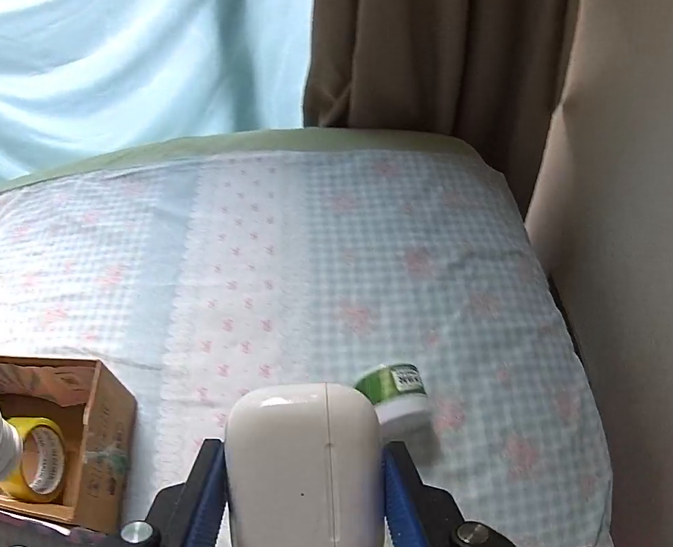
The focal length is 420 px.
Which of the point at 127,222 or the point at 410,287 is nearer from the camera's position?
the point at 410,287

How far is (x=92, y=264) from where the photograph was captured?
57.2 centimetres

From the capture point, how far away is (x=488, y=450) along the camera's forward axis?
0.40 m

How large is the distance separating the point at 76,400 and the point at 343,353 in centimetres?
32.7

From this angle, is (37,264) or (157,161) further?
(157,161)

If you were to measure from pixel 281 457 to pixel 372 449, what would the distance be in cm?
2.3

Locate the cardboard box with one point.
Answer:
(109, 420)

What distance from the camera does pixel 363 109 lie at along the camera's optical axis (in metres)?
0.78

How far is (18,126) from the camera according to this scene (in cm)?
87.6

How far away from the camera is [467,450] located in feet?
1.30

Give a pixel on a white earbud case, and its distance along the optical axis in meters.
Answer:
(304, 481), 0.092 meters

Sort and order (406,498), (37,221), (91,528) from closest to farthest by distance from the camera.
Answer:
1. (406,498)
2. (91,528)
3. (37,221)

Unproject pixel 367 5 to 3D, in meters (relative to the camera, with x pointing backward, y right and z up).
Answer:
(-0.594, 0.061, 0.450)

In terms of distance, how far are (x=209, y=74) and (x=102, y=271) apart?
22.70 inches

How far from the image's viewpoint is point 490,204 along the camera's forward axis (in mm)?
657

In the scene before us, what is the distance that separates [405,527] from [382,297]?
0.45 meters

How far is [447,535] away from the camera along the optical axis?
6.9 centimetres

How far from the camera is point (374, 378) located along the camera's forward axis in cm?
39.1

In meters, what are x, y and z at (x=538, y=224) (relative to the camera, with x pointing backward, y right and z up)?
(-0.836, 0.438, 0.120)
